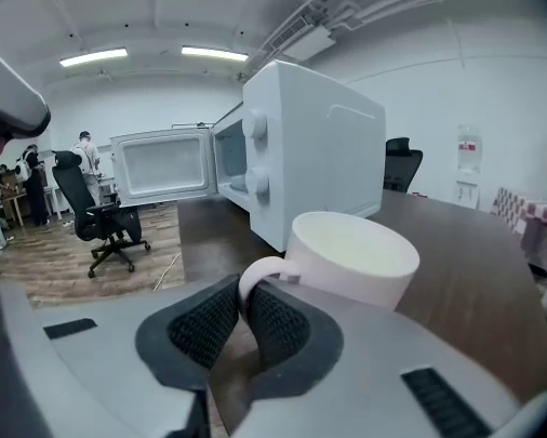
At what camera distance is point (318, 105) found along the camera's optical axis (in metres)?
0.18

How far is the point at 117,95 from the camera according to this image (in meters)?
2.03

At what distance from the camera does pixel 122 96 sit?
2112 mm

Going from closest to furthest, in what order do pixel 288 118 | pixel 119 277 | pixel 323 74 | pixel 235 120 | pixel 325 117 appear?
pixel 288 118
pixel 325 117
pixel 235 120
pixel 119 277
pixel 323 74

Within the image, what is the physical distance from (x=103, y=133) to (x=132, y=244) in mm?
3336

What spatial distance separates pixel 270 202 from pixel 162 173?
0.46 meters

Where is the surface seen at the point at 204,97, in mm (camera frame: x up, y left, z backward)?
(3003, 1629, -3161)

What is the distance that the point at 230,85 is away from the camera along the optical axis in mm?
3372

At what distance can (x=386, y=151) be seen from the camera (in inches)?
57.96

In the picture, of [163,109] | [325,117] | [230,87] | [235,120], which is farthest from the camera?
[230,87]

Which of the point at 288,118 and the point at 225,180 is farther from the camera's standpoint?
the point at 225,180

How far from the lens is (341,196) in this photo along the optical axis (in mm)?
257

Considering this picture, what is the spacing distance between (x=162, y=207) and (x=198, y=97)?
281.8cm

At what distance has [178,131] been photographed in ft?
1.40

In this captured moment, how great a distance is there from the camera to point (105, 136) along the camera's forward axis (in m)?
2.23

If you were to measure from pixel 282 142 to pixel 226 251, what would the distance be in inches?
7.14

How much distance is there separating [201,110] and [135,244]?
139.80 inches

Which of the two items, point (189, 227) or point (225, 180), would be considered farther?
point (225, 180)

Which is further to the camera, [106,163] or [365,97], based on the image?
[106,163]

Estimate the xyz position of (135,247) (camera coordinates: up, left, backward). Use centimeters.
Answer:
(-36.5, 152.0, -145.3)

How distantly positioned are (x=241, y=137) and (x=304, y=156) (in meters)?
0.44

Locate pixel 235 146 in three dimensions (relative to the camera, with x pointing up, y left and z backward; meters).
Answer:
(0.261, 0.134, -0.541)

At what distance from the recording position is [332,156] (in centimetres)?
21.9
